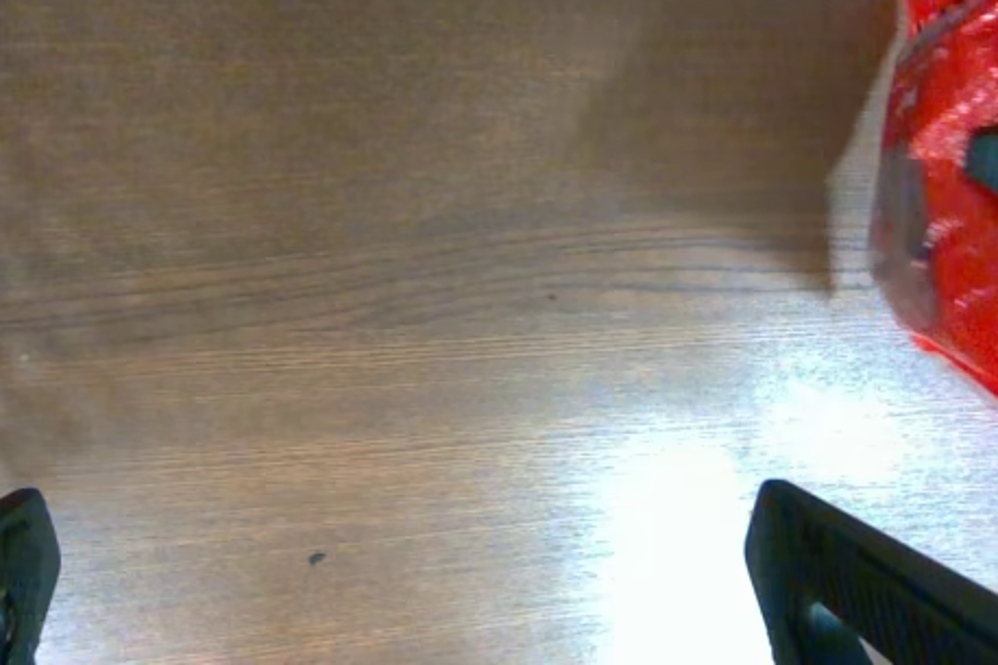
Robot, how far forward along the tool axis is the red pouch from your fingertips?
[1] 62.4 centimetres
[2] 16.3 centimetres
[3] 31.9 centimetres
2
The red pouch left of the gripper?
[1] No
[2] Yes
1
